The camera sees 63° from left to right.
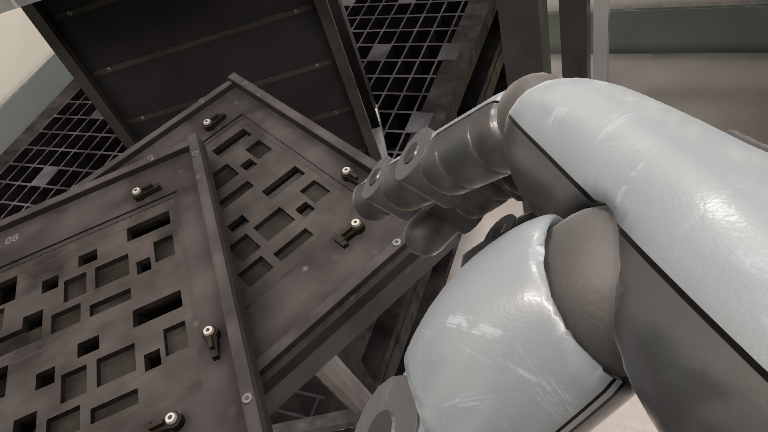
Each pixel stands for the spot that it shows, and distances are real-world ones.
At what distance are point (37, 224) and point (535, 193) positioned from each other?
45.4 cm

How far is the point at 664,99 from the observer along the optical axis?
4.568ft

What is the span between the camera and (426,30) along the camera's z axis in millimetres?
1305

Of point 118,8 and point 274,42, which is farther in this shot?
point 274,42

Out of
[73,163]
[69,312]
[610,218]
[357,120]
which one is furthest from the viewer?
[73,163]

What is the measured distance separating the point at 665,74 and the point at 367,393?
1149 millimetres

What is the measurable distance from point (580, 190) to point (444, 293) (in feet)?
0.09

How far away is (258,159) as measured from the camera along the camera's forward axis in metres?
0.48

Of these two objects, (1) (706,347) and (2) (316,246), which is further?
(2) (316,246)

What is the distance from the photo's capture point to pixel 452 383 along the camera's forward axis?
0.302ft

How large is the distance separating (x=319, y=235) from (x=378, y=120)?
72.2cm

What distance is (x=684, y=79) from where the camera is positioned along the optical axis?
141.8cm

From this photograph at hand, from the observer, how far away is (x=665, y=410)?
6.8 cm

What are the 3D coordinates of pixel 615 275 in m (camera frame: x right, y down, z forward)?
(0.030, 0.008, 0.080)

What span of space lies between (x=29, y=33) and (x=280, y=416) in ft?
5.71

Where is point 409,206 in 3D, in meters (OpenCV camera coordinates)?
(0.008, -0.003, 0.189)

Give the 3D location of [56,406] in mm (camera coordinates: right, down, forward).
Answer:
(-185, 107, 351)

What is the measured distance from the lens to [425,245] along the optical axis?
216mm

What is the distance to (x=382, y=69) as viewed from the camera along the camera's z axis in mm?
1265

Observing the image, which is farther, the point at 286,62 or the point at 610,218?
the point at 286,62

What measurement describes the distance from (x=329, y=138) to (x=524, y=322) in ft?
1.26

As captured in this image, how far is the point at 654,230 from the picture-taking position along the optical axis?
0.246 ft

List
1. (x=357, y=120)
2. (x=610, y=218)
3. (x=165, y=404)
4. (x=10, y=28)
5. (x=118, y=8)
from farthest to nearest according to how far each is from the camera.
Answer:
(x=10, y=28) → (x=357, y=120) → (x=118, y=8) → (x=165, y=404) → (x=610, y=218)
